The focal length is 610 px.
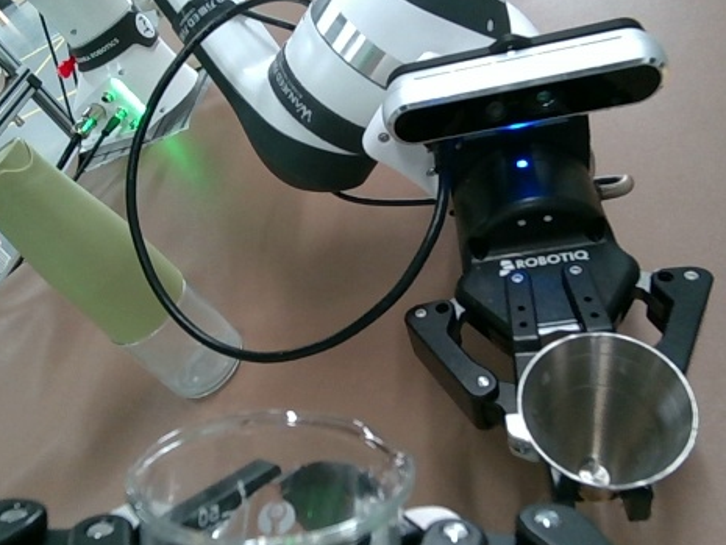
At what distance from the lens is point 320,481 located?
14.1 centimetres

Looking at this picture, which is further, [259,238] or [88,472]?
[259,238]

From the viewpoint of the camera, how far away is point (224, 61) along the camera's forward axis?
38.4 centimetres

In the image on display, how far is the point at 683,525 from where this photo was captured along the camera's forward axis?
0.962 feet

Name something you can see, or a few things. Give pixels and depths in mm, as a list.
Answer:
- bottle (100, 272): 396 mm

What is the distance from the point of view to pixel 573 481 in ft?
0.700

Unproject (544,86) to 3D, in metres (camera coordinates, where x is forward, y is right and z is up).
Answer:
(0.245, 0.073, 0.075)

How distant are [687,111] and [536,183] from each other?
261 millimetres

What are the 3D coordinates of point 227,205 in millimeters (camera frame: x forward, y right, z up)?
(664, -151, 75)

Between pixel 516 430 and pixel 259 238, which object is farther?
pixel 259 238

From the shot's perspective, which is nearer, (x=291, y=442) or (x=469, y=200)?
(x=291, y=442)

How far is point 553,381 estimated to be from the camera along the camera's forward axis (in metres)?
0.228

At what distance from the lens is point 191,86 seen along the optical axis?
0.913 metres

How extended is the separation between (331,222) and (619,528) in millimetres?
347

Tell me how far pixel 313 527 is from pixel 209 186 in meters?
0.624

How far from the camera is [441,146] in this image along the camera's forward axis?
11.44 inches

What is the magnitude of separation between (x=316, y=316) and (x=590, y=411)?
29.1cm

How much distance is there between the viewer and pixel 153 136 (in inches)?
34.69
